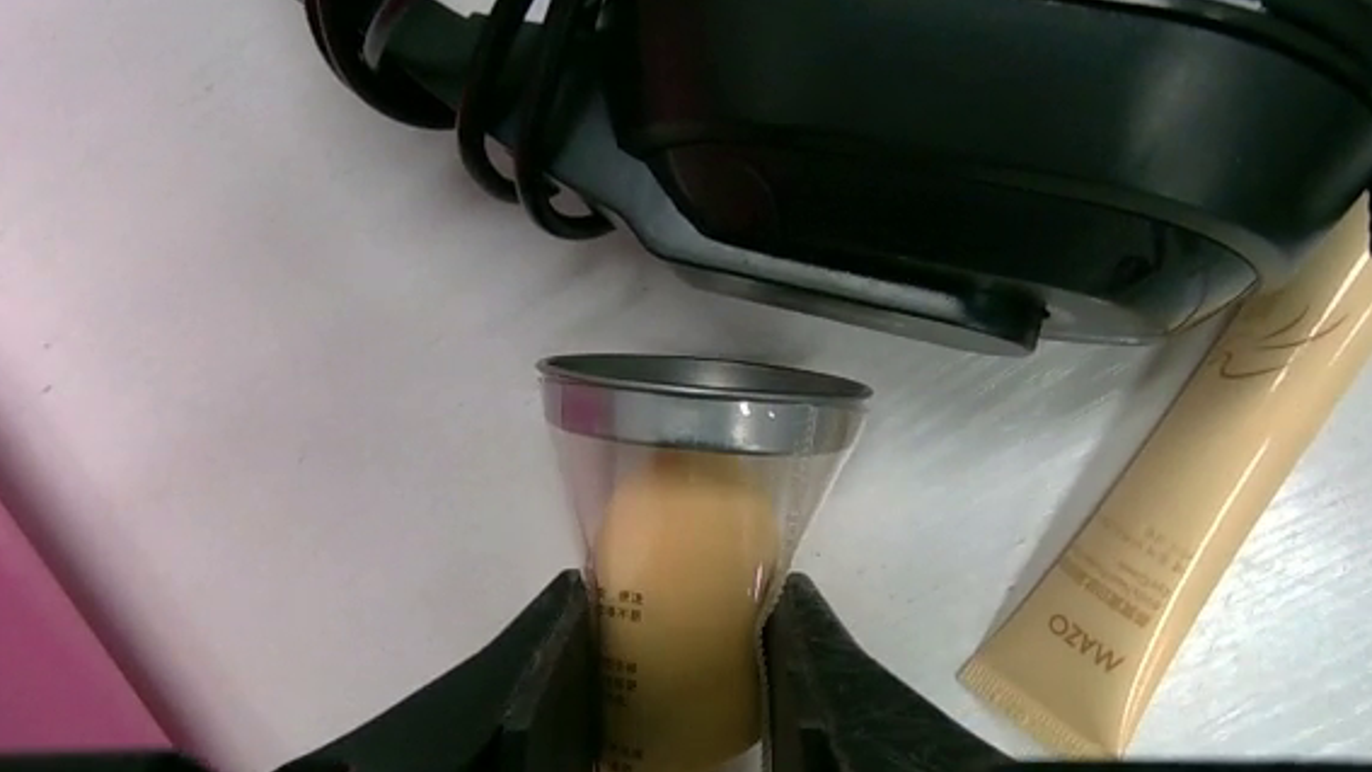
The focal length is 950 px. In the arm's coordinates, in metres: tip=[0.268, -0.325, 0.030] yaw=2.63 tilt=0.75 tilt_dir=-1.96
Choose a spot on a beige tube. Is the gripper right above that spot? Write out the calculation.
Beige tube: pixel (1198, 521)
Where the gripper would land: (683, 588)
Gap right in the image ≈ 0.080 m
Gap up in the image ≈ 0.011 m
Image right, in the arm's axes = (cos(yaw), sin(yaw)) = (cos(2.63), sin(2.63)) = (-0.872, 0.490)
Image up, in the arm's axes = (-sin(yaw), cos(yaw)) = (-0.490, -0.872)
Move = gap right × image right + gap up × image up = 0.080 × (-0.872, 0.490) + 0.011 × (-0.490, -0.872) = (-0.075, 0.030) m
Target = tip + move = (0.268, -0.325) + (-0.075, 0.030) = (0.193, -0.295) m
Distance to move = √((-0.075)² + 0.030²) = 0.081 m
Lined up (within 0.02 m)? 0.081 ≥ 0.02, so no
